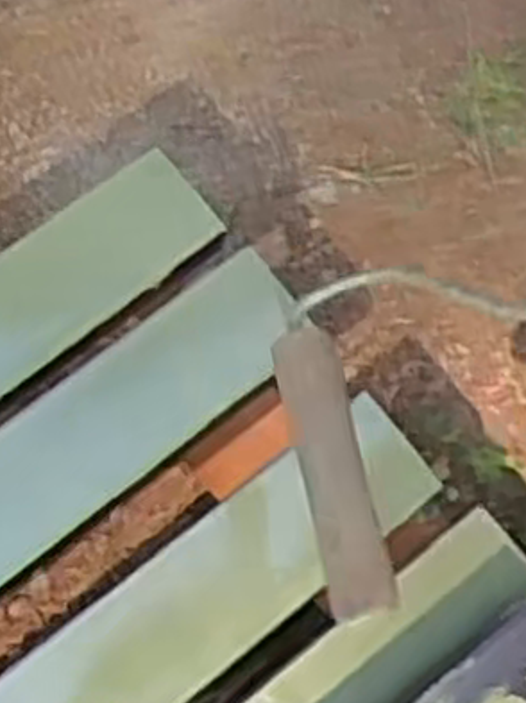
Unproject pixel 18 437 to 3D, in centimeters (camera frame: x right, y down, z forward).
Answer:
(-11.1, 3.9, 59.6)

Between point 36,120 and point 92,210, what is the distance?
0.341 metres

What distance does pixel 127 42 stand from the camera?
0.978 metres

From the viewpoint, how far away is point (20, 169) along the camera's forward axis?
3.082ft

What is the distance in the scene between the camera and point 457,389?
925 millimetres

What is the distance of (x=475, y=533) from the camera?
0.659 meters

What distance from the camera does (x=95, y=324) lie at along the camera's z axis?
620 millimetres

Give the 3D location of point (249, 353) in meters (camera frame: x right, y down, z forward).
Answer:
(-0.007, 0.001, 0.618)

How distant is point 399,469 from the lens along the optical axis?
0.621 m

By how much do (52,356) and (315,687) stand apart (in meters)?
0.197

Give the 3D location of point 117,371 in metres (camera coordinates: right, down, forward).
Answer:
(-0.068, 0.009, 0.606)

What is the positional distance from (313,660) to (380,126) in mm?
467

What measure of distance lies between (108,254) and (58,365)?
6.1 centimetres

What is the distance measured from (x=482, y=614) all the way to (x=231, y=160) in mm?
430

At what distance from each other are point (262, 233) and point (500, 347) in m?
0.186

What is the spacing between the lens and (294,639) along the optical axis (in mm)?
619

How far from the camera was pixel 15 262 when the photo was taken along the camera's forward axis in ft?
2.038

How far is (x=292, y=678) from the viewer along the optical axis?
0.633m
